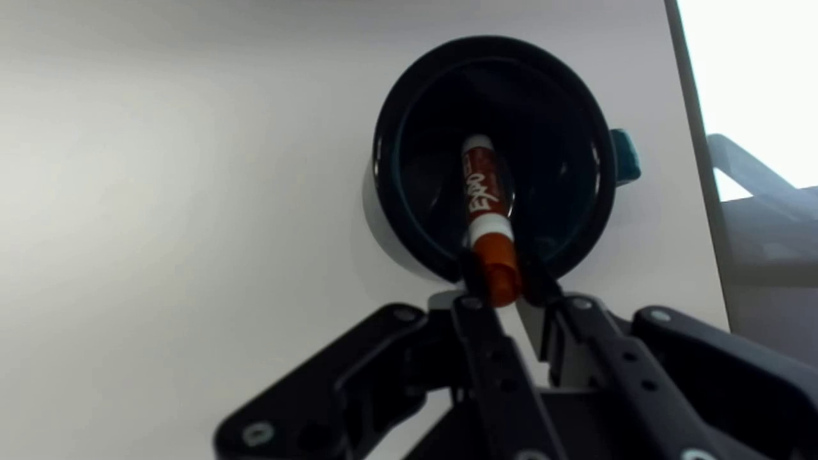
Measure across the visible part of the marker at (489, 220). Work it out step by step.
Actual span ≈ 1.5 cm
Edges: (469, 224), (507, 217)
Span in the image = sqrt((507 - 469)^2 + (224 - 217)^2) = 39 px
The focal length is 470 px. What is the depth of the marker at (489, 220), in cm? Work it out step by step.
Depth = focal length * actual span / span in the image = 470 * 1.5 / 39 = 18.1 cm
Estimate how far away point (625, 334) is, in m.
0.117
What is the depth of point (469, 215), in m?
0.190
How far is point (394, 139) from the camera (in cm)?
18.0
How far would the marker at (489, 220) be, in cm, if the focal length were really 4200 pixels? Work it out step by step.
Depth = focal length * actual span / span in the image = 4200 * 1.5 / 39 = 161.5 cm
